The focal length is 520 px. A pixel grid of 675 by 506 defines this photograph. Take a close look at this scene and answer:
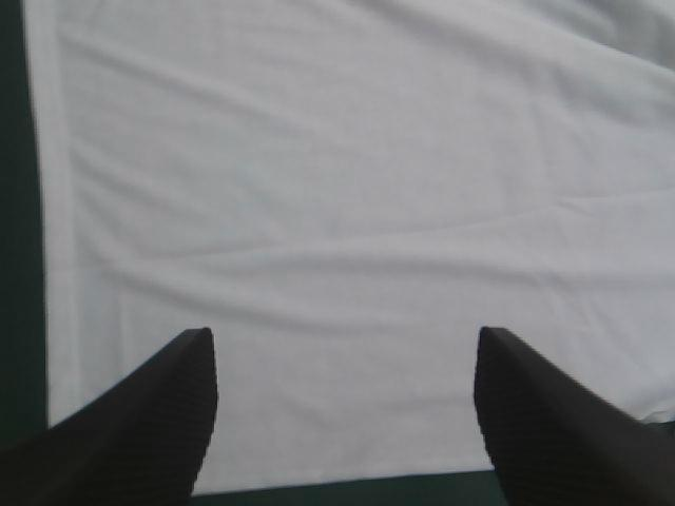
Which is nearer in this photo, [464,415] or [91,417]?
[91,417]

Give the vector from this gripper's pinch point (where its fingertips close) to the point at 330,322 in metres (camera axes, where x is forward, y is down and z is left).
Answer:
(0.229, 0.031, 0.005)

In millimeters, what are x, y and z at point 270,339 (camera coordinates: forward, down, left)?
(355, 76, 45)

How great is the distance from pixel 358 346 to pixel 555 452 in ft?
0.886

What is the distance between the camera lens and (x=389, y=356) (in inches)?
13.55

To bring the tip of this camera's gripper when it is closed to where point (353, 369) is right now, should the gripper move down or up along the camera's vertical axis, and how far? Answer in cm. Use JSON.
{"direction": "down", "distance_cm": 6.1}

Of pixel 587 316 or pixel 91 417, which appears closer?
pixel 91 417

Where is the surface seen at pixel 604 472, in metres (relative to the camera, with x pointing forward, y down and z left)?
(0.067, 0.031, -0.034)

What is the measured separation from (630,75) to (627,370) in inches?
7.58

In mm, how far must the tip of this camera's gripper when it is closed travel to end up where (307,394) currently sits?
237

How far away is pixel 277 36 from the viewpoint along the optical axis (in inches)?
15.73

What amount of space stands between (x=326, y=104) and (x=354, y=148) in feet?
0.132

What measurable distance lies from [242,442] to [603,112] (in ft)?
1.069

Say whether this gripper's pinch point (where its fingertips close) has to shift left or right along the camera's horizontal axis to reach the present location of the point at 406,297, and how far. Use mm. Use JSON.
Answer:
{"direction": "right", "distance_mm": 46}

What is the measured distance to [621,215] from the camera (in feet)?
1.121

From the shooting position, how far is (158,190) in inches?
14.92

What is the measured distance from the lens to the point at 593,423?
0.079m

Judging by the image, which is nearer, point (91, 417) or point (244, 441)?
point (91, 417)

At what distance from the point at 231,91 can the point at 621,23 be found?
280mm

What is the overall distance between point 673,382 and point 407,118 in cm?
23.6

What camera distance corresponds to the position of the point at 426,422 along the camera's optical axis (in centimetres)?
33.0

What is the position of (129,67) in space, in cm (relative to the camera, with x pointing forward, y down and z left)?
(41.3, -12.6, 16.3)

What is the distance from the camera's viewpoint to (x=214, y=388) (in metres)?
0.122

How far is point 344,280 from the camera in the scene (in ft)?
1.161

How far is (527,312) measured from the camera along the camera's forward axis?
33.8 cm
